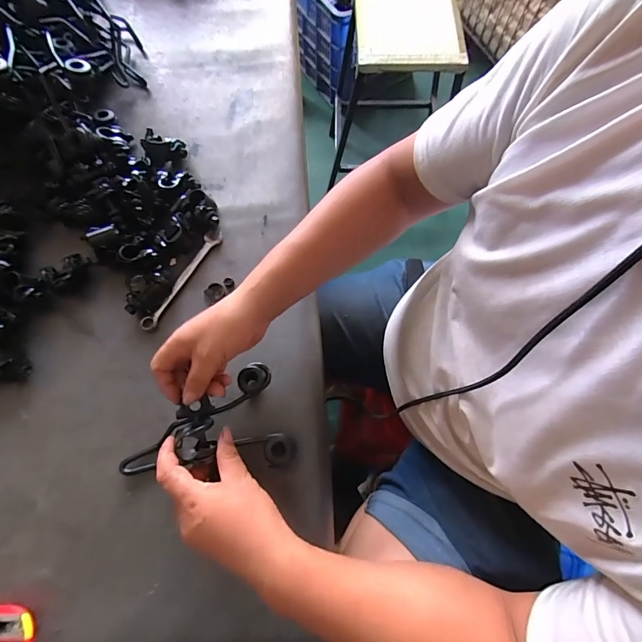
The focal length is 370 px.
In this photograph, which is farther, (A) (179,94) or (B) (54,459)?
(A) (179,94)

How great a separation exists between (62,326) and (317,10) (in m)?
1.339

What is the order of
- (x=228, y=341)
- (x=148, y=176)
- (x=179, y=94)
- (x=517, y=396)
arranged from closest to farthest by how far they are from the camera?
(x=517, y=396) < (x=228, y=341) < (x=148, y=176) < (x=179, y=94)

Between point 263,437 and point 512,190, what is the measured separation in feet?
1.116

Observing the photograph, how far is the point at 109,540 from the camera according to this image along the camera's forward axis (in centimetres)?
41.3

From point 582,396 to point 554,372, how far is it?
28 millimetres

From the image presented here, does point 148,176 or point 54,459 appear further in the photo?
point 148,176

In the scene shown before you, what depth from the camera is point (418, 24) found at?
3.406ft

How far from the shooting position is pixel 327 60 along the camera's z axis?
1.385 metres

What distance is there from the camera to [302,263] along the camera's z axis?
0.403m

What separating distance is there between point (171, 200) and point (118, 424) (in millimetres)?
309

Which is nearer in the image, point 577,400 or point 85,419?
point 577,400

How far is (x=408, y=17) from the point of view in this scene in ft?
3.371

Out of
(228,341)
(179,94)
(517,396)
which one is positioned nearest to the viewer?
(517,396)

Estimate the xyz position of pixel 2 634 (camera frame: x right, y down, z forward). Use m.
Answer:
(-0.320, 0.316, 0.375)

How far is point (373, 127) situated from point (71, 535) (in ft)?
5.028

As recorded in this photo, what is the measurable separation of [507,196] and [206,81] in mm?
573

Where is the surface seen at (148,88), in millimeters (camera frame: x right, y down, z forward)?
(-285, -385, 617)

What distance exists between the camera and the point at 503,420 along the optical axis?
0.316 m

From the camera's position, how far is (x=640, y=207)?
0.200m

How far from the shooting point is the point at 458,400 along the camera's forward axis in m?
0.363

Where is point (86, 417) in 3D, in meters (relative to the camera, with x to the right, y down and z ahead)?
(-0.273, 0.113, 0.434)

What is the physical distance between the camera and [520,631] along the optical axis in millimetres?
307
